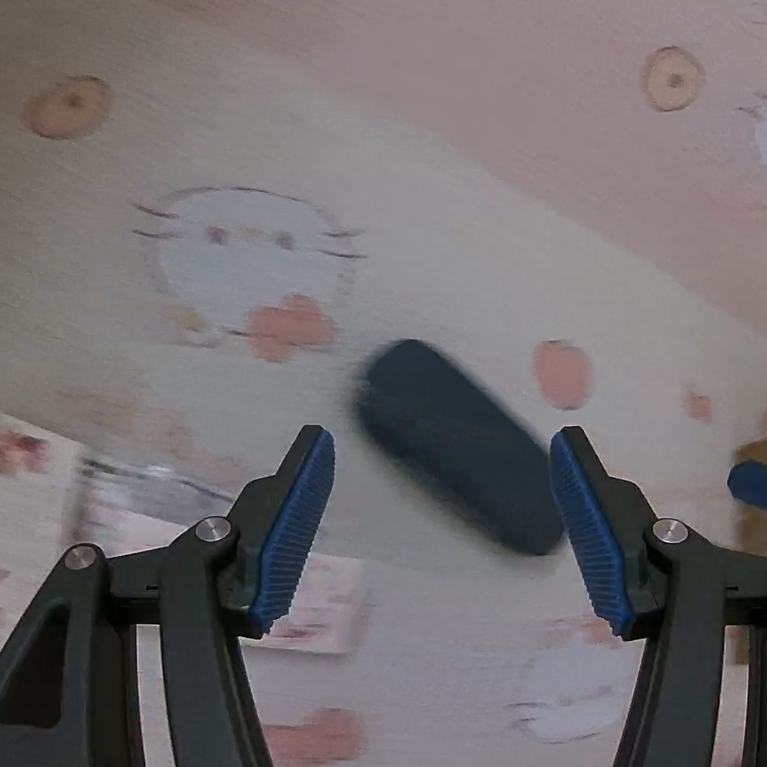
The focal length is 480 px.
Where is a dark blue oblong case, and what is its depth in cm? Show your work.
Location: (459, 447)
Endpoints: (430, 492), (504, 407)
Span in pixels = sqrt((504 - 430)^2 + (492 - 407)^2) = 113 px
Actual span ≈ 6.3 cm
Distance = focal length * actual span / span in pixels = 480 * 6.3 / 113 = 26.8 cm
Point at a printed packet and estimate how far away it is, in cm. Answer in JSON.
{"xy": [58, 490], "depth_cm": 14.3}
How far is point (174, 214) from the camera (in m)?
0.239
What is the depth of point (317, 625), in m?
0.195
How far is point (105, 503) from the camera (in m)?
0.167
